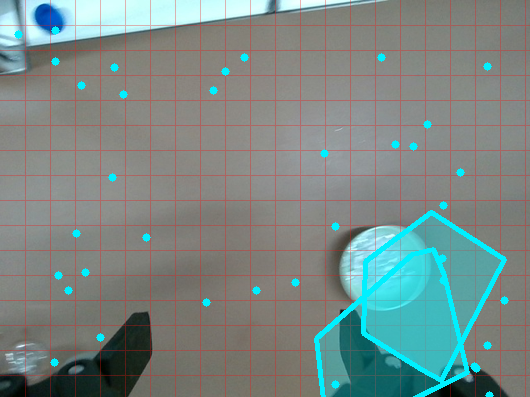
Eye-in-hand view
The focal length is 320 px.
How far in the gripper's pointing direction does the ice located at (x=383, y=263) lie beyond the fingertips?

Approximately 0.355 m.

